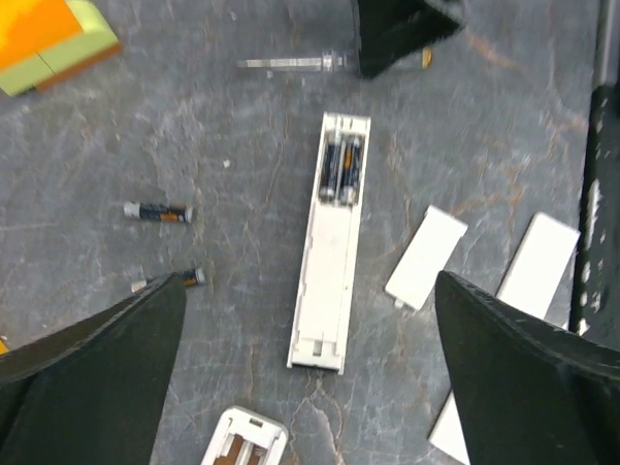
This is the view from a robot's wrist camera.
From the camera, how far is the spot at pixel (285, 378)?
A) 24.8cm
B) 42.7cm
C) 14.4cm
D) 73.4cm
A
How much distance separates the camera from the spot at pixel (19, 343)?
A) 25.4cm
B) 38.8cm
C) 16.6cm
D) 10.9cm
A
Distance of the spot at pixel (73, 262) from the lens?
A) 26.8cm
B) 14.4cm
A
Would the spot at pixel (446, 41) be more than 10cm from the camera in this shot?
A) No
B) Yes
B
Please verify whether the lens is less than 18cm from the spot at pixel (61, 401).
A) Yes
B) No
A
